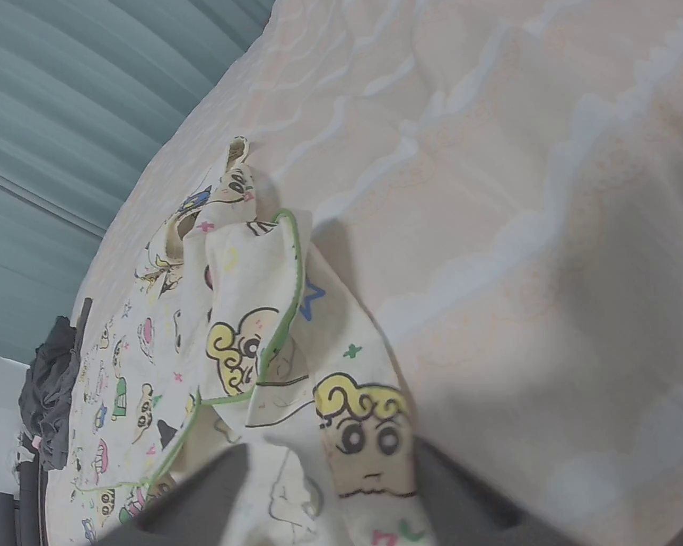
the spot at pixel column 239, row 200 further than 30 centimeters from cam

no

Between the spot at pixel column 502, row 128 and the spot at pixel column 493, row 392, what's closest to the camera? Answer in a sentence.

In the comparison between the spot at pixel column 502, row 128 and the spot at pixel column 493, row 392, the closer to the camera is the spot at pixel column 493, row 392.

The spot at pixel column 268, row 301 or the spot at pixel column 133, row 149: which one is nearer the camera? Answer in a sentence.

Looking at the spot at pixel column 268, row 301 and the spot at pixel column 133, row 149, the camera sits closer to the spot at pixel column 268, row 301.

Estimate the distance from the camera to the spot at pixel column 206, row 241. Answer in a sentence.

The distance from the camera to the spot at pixel column 206, row 241 is 13.0 centimeters.

